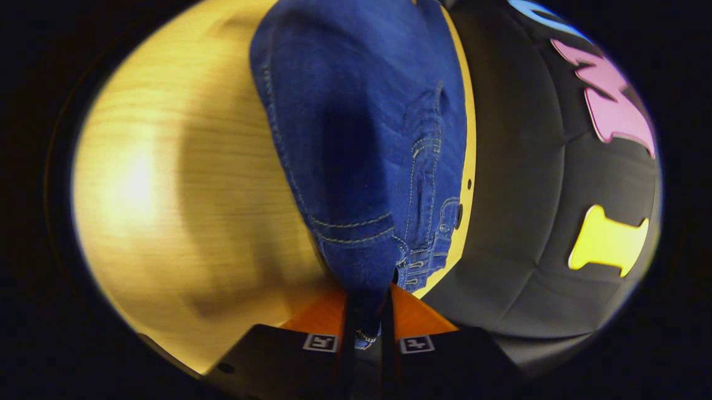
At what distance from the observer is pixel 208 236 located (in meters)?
0.07

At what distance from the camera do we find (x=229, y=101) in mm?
67

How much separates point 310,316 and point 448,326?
2.67 inches

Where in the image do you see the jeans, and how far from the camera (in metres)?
(364, 125), 0.098 metres

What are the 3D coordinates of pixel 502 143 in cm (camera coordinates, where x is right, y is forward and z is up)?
(34.0, 35.1, 14.8)

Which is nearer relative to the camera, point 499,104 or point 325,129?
point 325,129

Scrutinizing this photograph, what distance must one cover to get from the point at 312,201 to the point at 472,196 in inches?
17.74

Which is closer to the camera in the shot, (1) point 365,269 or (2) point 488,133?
(1) point 365,269

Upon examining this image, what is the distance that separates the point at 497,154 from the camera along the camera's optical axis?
1.204 feet

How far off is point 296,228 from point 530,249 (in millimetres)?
464

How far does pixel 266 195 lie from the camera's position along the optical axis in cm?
9.2

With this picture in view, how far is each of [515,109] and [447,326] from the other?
0.50 m

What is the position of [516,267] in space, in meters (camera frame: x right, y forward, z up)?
(0.366, 0.320, -0.178)

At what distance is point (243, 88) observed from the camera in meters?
0.07

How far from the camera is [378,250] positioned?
0.11 metres

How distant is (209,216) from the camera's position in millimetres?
72

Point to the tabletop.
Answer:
(171,187)

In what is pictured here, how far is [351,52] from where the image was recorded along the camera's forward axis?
0.282 feet

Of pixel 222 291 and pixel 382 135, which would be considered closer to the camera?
pixel 222 291
